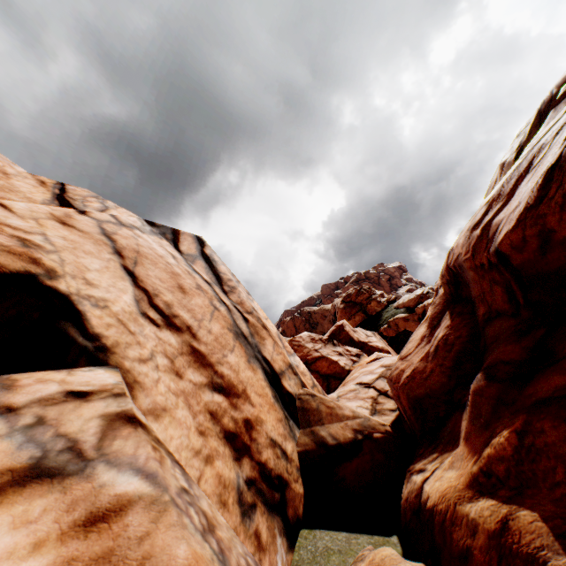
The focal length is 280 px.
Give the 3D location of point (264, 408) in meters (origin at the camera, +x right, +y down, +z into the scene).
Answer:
(-0.60, 4.16, 9.41)

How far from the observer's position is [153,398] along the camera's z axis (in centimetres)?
578

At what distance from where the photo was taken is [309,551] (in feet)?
23.5

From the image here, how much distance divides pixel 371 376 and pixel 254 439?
11.1 metres

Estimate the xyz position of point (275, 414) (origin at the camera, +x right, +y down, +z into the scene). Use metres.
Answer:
(-0.26, 4.51, 9.71)

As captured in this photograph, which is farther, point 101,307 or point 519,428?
point 101,307

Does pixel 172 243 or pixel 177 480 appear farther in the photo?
pixel 172 243

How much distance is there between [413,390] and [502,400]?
434 centimetres

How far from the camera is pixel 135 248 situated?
867cm

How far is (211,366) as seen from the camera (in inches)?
332

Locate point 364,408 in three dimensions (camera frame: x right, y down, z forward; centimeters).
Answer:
(417, 637, 1441)

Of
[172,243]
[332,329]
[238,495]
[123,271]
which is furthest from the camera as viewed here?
[332,329]

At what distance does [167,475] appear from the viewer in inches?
121

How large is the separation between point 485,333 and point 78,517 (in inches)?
340

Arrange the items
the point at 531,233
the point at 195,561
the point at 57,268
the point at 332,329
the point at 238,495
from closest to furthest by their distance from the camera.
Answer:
the point at 195,561 < the point at 531,233 < the point at 57,268 < the point at 238,495 < the point at 332,329

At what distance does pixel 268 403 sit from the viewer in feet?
31.9

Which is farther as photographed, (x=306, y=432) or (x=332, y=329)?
(x=332, y=329)

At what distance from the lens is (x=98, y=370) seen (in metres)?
4.91

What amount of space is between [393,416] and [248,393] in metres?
8.43

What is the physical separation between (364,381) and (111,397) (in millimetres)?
15650

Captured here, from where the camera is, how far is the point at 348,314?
67000mm

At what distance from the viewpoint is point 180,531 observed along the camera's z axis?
2.43 m

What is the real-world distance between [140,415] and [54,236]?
189 inches
